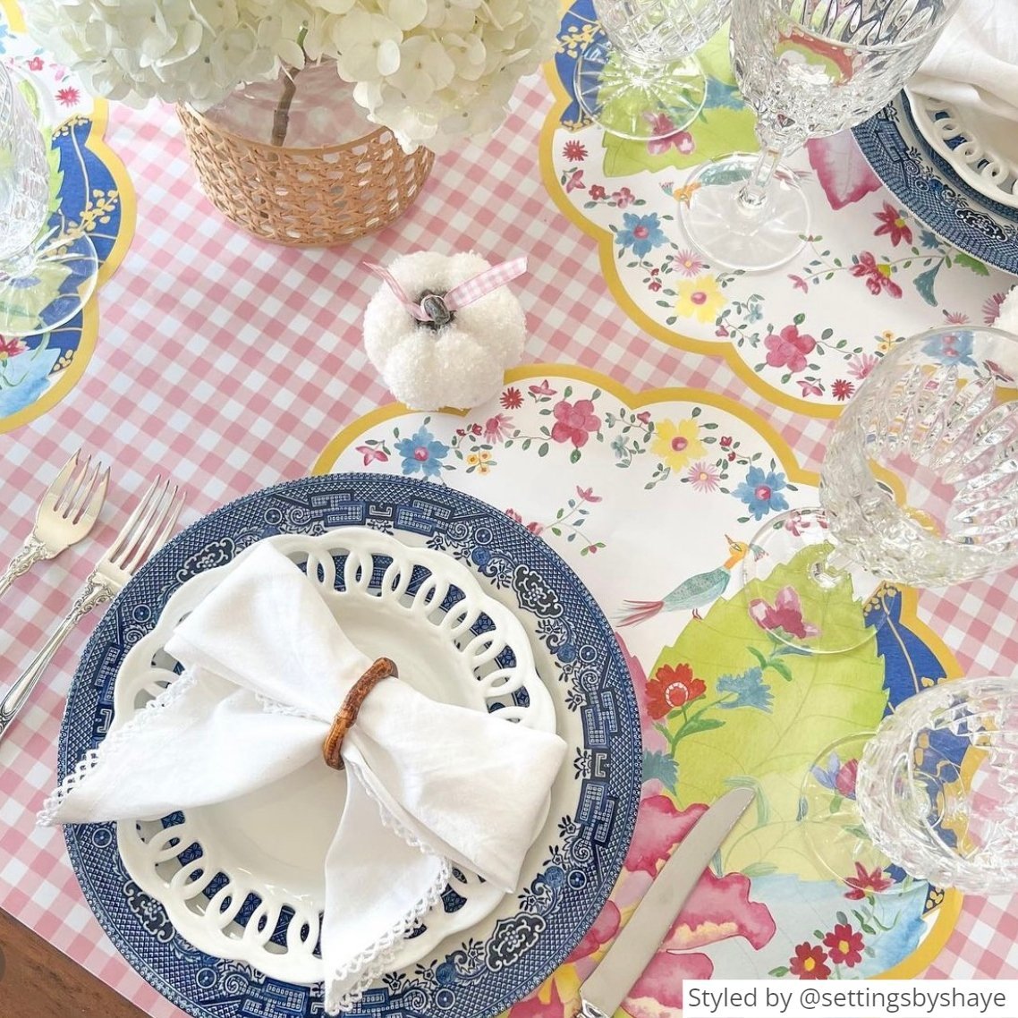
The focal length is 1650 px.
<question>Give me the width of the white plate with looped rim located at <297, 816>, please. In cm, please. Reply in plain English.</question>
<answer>The estimated width of the white plate with looped rim located at <297, 816> is 20.3 centimetres.</answer>
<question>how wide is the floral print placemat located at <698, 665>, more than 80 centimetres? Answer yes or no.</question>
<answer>No</answer>
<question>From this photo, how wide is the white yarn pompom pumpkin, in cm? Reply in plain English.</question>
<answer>Measured across, the white yarn pompom pumpkin comes to 8.0 centimetres.</answer>
